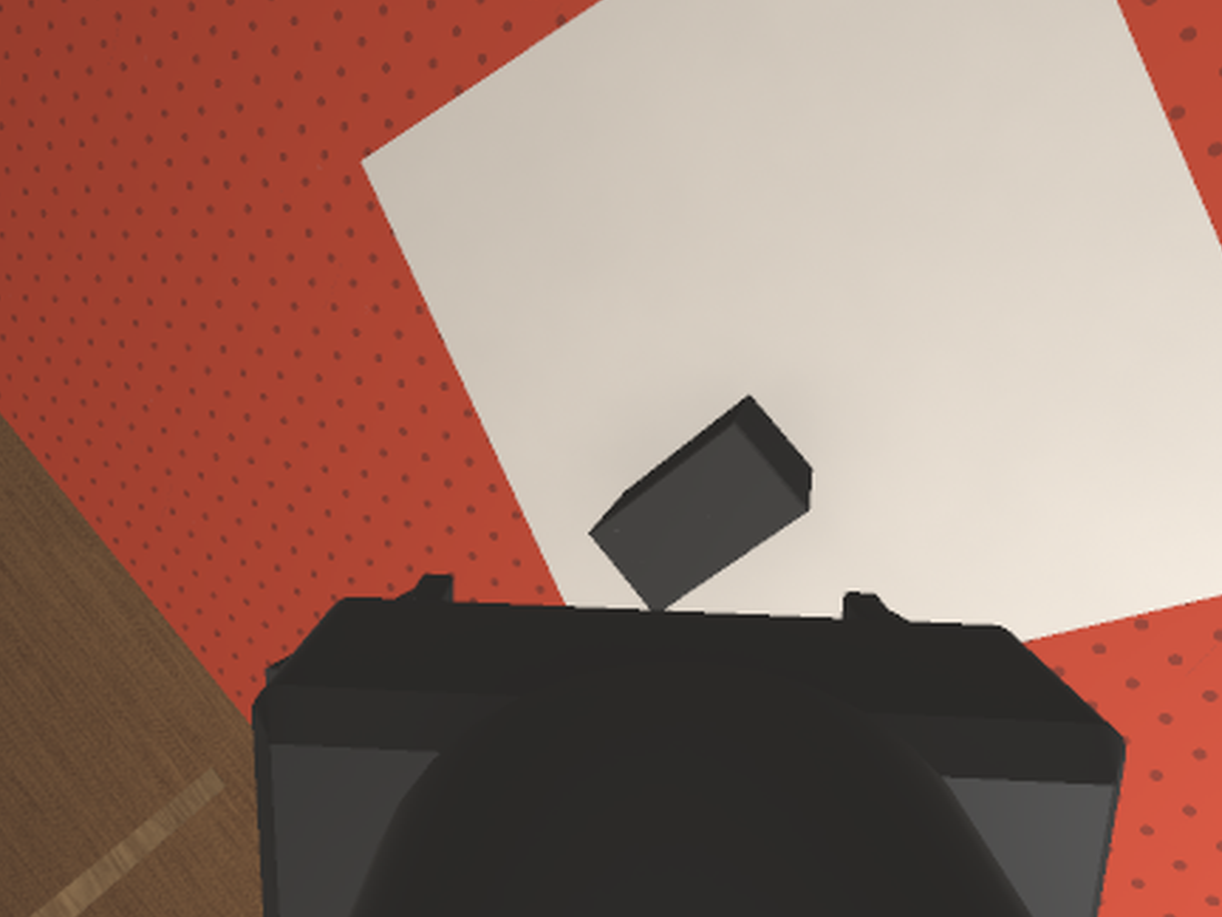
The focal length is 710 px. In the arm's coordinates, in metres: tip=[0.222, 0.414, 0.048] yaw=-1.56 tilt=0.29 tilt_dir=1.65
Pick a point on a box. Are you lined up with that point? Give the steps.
Box: at (705, 505)
Where the gripper would land: (693, 515)
Error right in the picture ≈ 0.004 m
Error up in the picture ≈ 0.004 m
Picture right, in the arm's axes = (cos(yaw), sin(yaw)) = (cos(-1.56), sin(-1.56)) = (0.011, -1.000)
Picture up, in the arm's axes = (-sin(yaw), cos(yaw)) = (1.000, 0.011)
Move = error right × picture right + error up × picture up = 0.004 × (0.011, -1.000) + 0.004 × (1.000, 0.011) = (0.004, -0.004) m
Goal = tip + move = (0.222, 0.414) + (0.004, -0.004) = (0.226, 0.410) m
Distance to move = √(0.004² + (-0.004)²) = 0.006 m
Lined up (within 0.02 m)? 0.006 < 0.02, so yes
